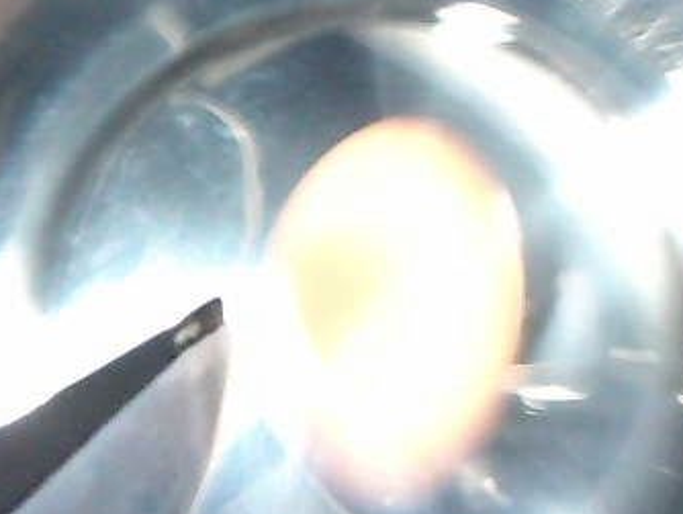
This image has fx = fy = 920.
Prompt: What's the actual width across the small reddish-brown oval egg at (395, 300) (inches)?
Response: Approximately 2.2in

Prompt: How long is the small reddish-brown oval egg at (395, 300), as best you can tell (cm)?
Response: Approximately 7.9cm

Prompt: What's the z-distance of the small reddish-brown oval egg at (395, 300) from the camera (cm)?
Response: Approximately 20.0cm

